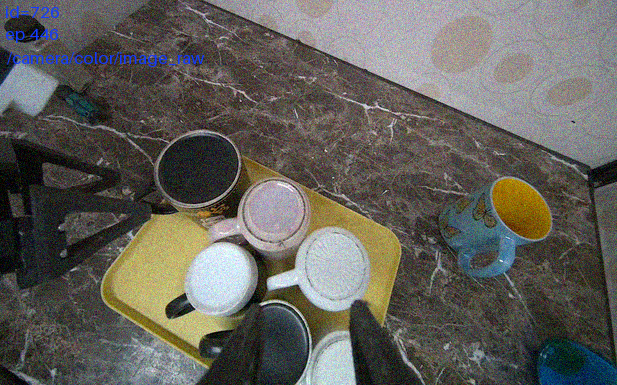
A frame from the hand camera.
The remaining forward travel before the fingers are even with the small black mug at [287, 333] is 0.074 metres.
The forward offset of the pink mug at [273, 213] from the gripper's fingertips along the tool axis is 0.146 metres.
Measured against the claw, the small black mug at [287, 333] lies left.
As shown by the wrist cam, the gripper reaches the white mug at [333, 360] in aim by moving down.
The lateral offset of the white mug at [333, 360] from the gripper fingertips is 0.029 metres to the right.
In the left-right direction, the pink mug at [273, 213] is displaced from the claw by 0.036 metres to the left.
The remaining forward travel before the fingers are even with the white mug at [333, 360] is 0.065 metres.
